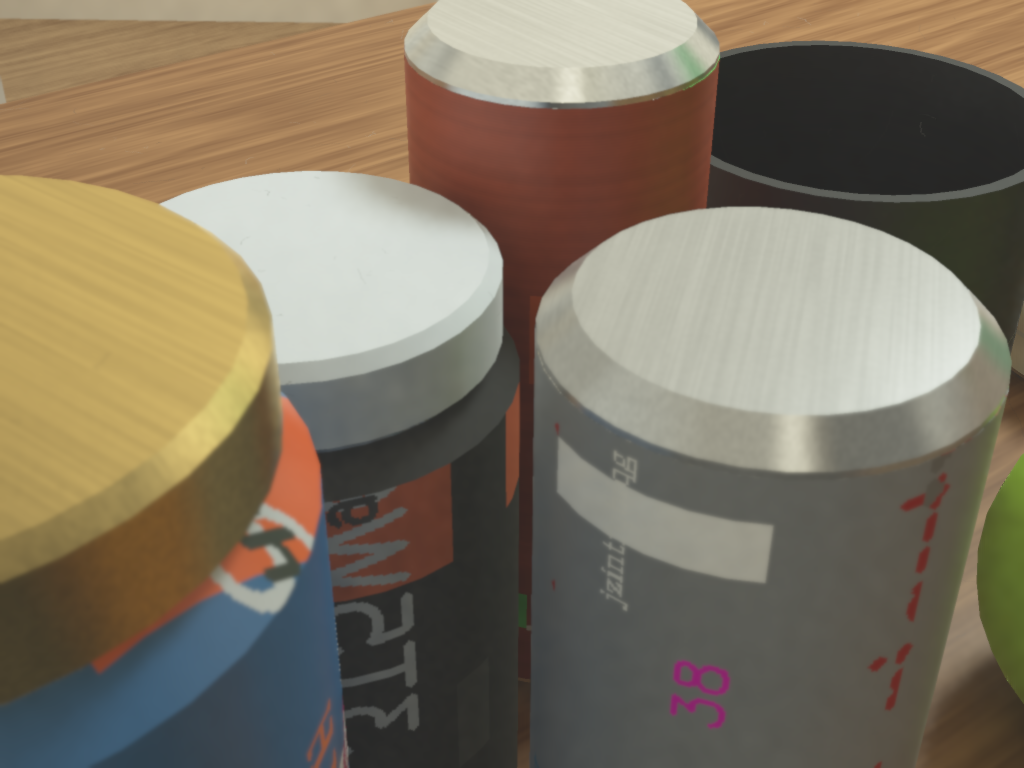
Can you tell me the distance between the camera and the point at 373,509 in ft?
0.627

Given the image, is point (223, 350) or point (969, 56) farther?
point (969, 56)

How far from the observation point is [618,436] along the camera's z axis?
142mm

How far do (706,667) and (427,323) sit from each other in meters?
0.063

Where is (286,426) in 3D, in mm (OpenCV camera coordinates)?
(-23, 4, 140)

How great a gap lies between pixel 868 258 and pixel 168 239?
8.0 centimetres

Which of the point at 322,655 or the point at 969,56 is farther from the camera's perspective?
the point at 969,56

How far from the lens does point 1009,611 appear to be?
253 millimetres

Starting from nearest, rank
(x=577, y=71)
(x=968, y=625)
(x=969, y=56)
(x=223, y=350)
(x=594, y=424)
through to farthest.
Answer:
1. (x=223, y=350)
2. (x=594, y=424)
3. (x=577, y=71)
4. (x=968, y=625)
5. (x=969, y=56)

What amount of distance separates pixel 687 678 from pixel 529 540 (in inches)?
4.25

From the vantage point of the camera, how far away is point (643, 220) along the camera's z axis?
226 mm

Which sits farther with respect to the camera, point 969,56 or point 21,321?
point 969,56

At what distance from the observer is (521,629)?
0.274 meters

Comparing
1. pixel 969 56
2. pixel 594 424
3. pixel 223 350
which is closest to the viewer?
pixel 223 350

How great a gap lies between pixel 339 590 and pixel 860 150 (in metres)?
0.208

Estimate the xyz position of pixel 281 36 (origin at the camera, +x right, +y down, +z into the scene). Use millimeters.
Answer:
(-406, -612, 2432)

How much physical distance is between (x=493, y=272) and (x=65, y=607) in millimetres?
109

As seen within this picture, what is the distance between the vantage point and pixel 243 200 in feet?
0.717

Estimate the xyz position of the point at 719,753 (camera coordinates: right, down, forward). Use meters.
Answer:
(0.024, 0.043, 0.159)

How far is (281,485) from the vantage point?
13.0 centimetres

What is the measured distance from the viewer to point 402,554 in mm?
198

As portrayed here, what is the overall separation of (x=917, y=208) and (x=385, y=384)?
0.428ft

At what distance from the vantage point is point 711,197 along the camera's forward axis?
283 mm
